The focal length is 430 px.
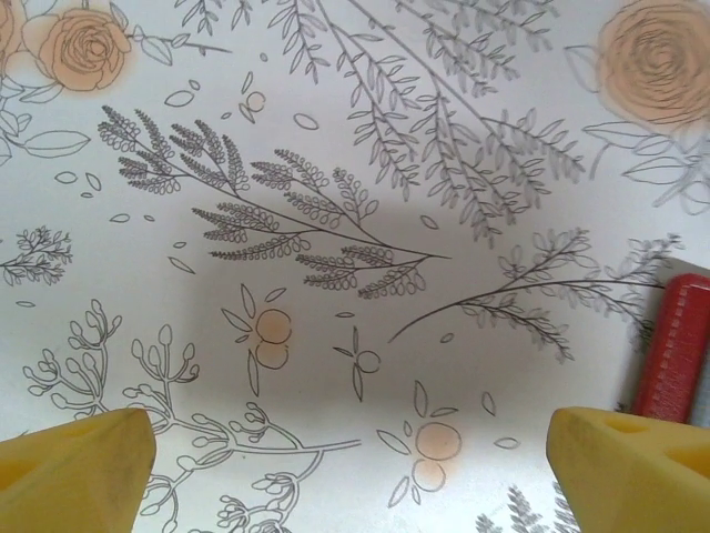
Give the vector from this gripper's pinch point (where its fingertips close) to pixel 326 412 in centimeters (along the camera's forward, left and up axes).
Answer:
(3.2, 1.1, -0.8)

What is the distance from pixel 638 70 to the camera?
0.126 m

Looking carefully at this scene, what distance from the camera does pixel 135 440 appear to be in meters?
0.082

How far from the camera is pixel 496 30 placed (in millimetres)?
128

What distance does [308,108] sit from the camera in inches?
5.10

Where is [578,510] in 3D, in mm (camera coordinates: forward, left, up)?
(88, -45, -50)

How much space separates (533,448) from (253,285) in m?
0.094

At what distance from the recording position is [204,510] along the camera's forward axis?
126 mm

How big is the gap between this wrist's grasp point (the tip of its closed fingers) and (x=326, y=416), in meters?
0.035

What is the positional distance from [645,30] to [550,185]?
5.4 cm

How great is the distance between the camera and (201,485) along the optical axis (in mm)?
126

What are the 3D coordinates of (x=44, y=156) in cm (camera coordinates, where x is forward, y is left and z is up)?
(13.2, 9.7, 3.4)

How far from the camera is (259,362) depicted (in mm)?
127

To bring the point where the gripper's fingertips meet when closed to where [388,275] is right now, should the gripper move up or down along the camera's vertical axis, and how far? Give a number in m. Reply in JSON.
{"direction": "up", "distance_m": 0.032}

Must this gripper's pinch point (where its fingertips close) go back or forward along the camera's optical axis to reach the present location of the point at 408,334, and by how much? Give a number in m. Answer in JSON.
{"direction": "forward", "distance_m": 0.032}

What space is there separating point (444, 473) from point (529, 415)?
30 millimetres

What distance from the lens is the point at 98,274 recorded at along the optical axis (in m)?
0.130

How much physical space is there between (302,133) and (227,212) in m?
0.032

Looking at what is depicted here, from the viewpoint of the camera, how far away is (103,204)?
131 mm

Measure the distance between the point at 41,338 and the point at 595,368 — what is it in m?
0.165

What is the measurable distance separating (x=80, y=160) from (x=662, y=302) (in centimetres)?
17.8

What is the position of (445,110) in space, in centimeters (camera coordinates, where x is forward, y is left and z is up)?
(12.8, -2.6, 4.6)
